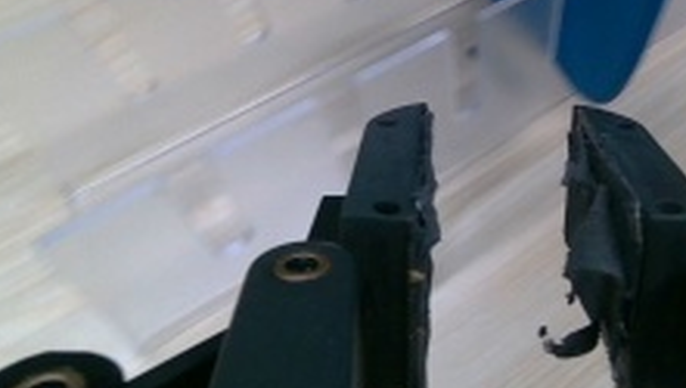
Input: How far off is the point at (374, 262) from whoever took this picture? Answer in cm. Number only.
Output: 8.0
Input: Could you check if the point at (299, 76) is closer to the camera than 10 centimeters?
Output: no
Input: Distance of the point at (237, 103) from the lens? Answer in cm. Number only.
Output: 24.1
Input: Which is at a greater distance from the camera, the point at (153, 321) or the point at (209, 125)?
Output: point at (209, 125)
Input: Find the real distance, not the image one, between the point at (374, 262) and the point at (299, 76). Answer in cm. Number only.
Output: 17.4
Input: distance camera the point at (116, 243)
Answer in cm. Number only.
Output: 16.1
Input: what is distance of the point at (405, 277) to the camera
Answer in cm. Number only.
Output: 8.0
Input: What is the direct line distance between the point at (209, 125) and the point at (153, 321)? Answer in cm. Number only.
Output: 7.4
